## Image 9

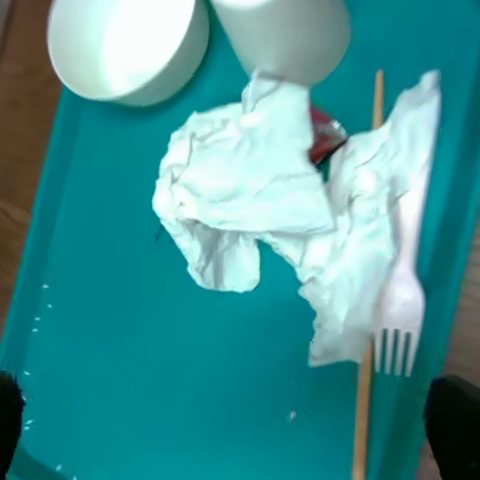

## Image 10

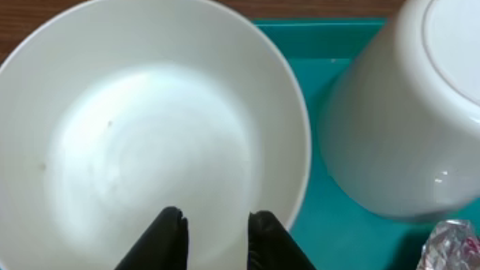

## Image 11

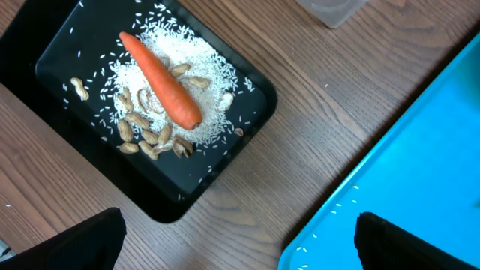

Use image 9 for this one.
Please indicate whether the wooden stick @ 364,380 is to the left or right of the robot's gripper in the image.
right
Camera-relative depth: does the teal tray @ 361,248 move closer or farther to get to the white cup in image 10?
closer
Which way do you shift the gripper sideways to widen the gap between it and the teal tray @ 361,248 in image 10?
left
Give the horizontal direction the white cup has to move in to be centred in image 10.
left
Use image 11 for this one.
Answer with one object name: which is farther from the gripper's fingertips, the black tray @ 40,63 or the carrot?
the black tray
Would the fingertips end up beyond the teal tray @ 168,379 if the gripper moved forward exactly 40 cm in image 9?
yep
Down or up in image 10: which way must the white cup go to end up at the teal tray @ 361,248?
down
